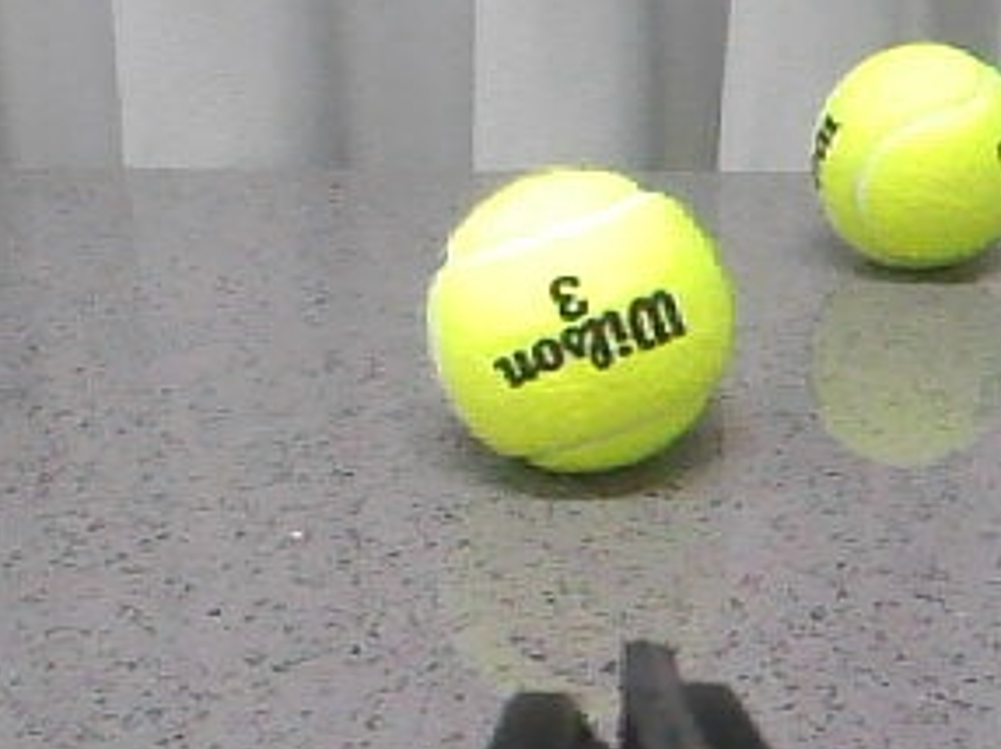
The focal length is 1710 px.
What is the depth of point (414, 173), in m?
0.683
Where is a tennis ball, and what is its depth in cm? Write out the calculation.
Location: (582, 295)
Opposite edges: (428, 320), (733, 320)
Apparent span = 733 - 428 = 305 px
Real span ≈ 7.0 cm
Depth = focal length · real span / apparent span = 1710 · 7.0 / 305 = 39.2 cm
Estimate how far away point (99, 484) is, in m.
0.406
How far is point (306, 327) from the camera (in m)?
0.511
